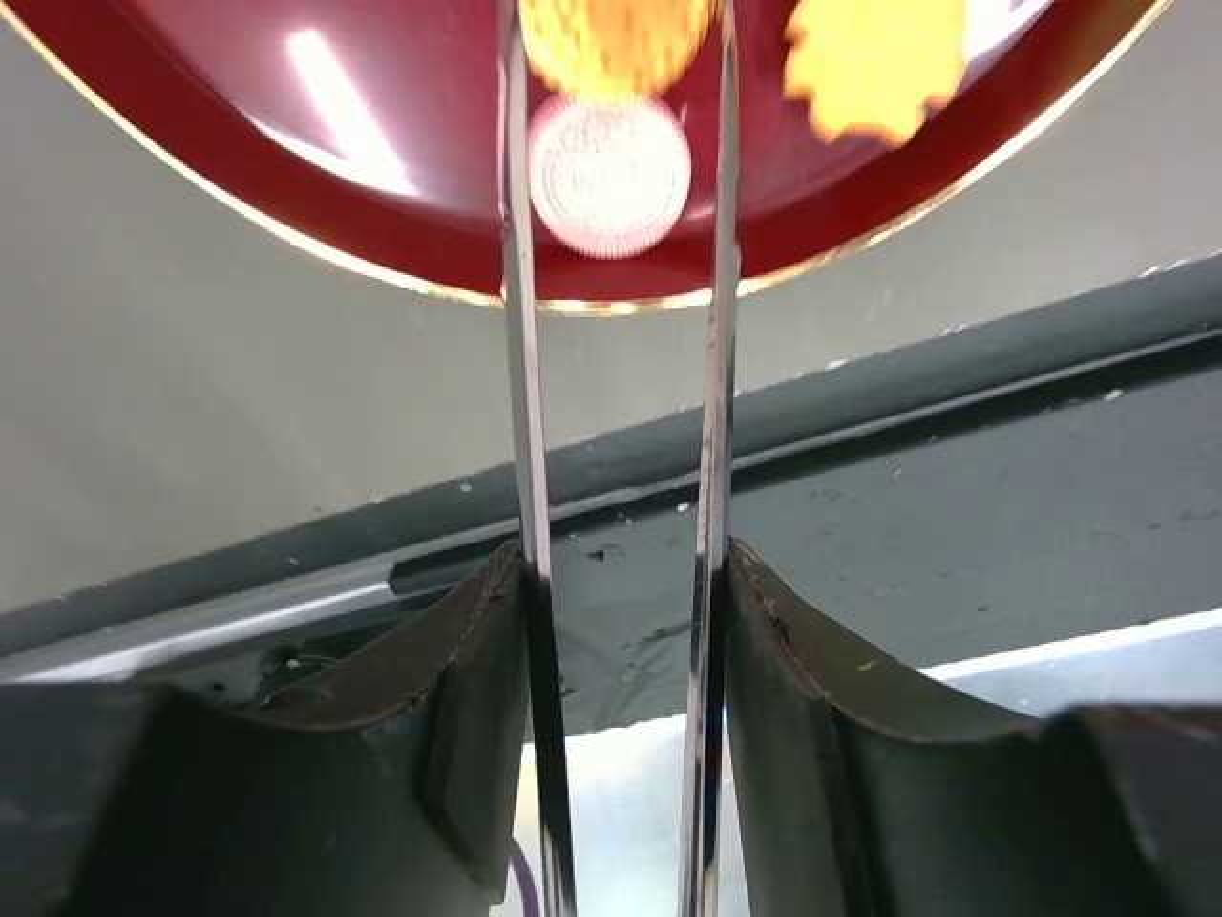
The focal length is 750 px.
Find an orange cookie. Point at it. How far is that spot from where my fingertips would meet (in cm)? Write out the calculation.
Where the fingertips would meet: pixel (625, 556), depth ~ 14.9 cm
Orange cookie: pixel (596, 48), depth ~ 17.9 cm
Ahead = object depth - fingertip depth = 17.9 - 14.9 = 3.0 cm
Right of the fingertips ~ -0.7 cm
Down from the fingertips ~ -11.8 cm
Straight-line distance = sqrt(ahead**2 + right**2 + down**2) = sqrt(3.0**2 + (-0.7)**2 + (-11.8)**2) = 12.2 cm
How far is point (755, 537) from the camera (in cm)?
28.7
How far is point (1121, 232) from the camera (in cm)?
21.7
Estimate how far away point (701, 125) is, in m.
0.199
